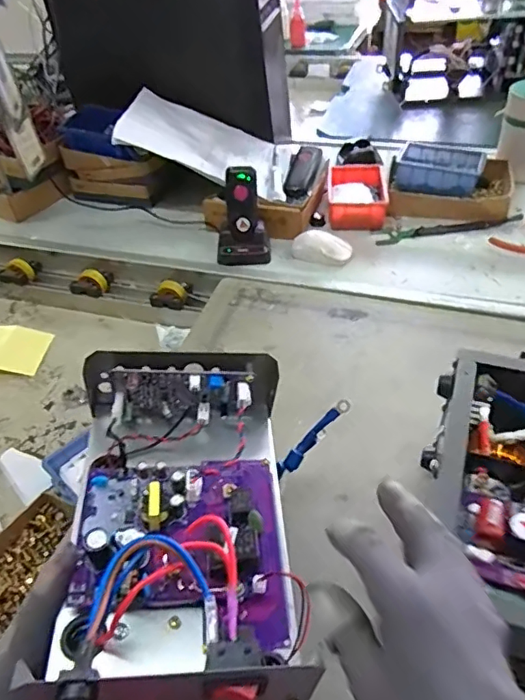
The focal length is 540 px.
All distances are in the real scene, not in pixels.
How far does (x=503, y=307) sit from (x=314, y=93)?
3.668ft

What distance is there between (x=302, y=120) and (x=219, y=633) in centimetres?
146.8

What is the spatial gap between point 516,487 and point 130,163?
79.9 cm

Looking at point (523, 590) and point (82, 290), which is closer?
point (523, 590)

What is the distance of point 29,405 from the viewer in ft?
2.52

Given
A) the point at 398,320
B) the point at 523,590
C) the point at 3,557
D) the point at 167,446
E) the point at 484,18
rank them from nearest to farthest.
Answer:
the point at 523,590 → the point at 167,446 → the point at 3,557 → the point at 398,320 → the point at 484,18

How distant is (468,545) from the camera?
0.38 meters

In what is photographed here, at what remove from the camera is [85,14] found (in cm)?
93.8

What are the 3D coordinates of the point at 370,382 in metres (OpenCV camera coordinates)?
(0.134, 0.040, 0.663)

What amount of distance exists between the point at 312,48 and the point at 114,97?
33.38 inches

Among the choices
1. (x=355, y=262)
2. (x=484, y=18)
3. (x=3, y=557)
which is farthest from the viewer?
(x=484, y=18)

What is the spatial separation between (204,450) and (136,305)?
46.0 cm

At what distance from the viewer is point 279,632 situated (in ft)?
1.08

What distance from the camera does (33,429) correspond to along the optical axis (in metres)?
0.74

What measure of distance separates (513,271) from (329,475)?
1.508ft

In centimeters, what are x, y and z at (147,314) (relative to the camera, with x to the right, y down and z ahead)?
(-18.2, -5.7, 85.1)

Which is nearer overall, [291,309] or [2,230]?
[291,309]

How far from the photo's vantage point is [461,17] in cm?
120.1

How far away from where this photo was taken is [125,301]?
869mm

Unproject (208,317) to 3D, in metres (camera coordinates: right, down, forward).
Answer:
(-0.078, -0.047, 0.772)

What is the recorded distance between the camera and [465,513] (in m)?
0.40

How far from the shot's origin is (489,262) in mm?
816

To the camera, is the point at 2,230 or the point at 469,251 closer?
the point at 469,251
